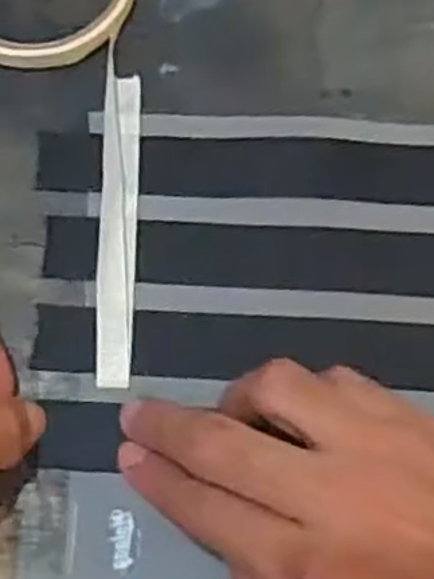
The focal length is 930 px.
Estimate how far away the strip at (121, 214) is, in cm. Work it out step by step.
Edge pixels: (112, 40), (99, 388)
Actual size ≈ 13.6 cm
Size in the image = √((112 - 99)² + (388 - 40)²) = 348 px
Depth = focal length · actual size / size in the image = 930 · 13.6 / 348 = 36.3 cm
